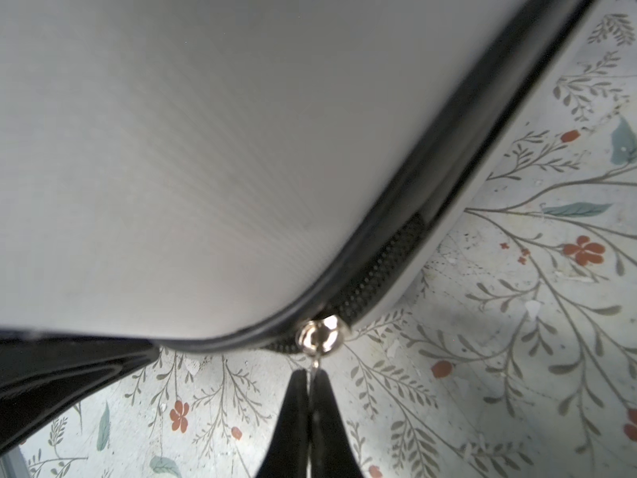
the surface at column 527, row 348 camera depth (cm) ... 13.9
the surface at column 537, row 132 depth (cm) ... 17.2
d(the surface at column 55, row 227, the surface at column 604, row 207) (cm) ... 22.4
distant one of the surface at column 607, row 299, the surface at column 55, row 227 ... surface at column 607, row 299
